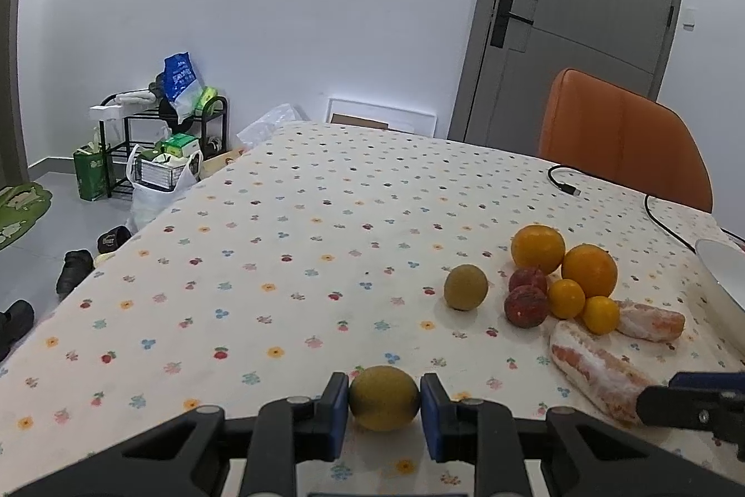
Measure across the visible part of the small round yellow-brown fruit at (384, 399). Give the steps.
Real span: about 2.5 cm
Edge pixels: (384, 365), (384, 432)
Span in the image = 432 - 365 = 67 px
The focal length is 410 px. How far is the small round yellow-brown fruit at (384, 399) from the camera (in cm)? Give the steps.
Distance = focal length * real span / span in the image = 410 * 2.5 / 67 = 15.3 cm
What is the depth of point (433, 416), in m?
0.113
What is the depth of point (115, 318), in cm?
18.1
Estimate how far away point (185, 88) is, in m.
1.480
